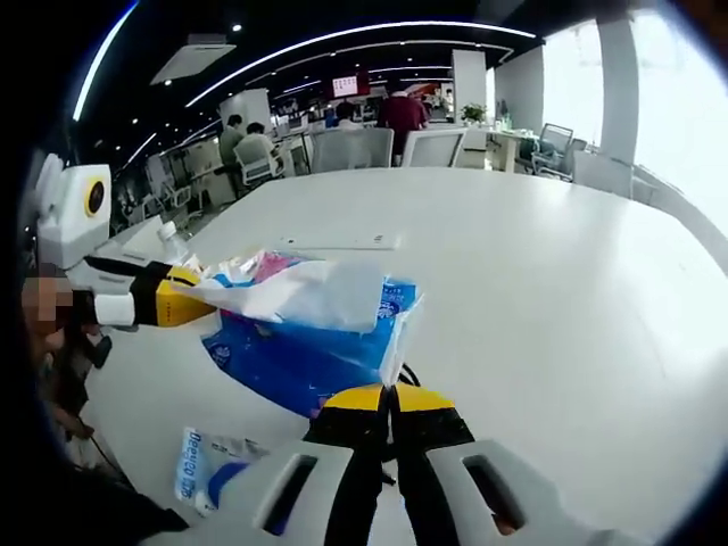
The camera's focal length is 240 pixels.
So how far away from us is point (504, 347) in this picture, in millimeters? Approximately 266 millimeters
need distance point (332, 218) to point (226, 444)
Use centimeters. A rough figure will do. Approximately 53 centimeters
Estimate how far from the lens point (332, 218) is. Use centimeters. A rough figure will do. Approximately 58 centimeters
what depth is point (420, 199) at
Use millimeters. Approximately 633 millimeters
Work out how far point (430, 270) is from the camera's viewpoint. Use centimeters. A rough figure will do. Approximately 39 centimeters
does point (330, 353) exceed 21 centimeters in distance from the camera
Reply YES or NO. NO
